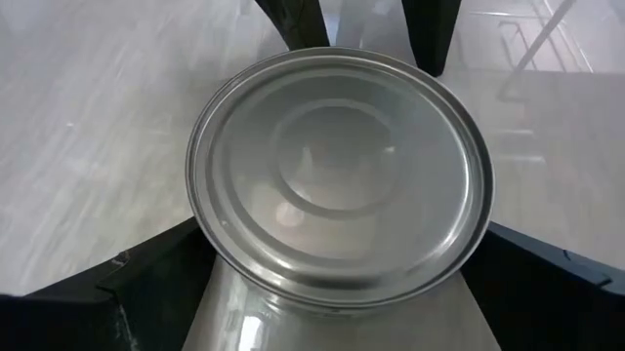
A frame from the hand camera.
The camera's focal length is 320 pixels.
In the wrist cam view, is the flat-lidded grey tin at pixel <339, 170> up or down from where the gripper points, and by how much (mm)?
up by 25

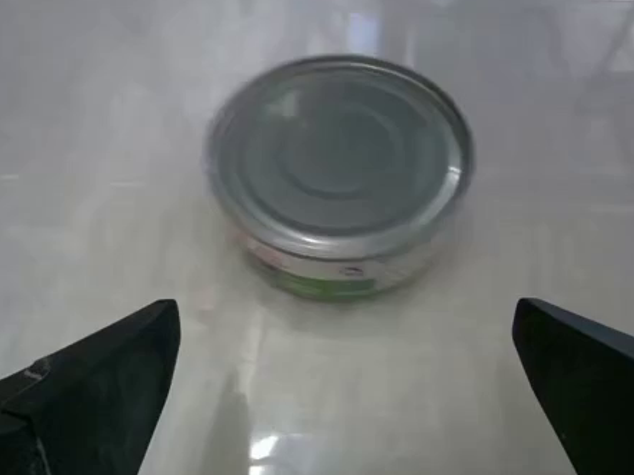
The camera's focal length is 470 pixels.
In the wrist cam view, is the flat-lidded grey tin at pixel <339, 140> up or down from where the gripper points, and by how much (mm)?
up by 35

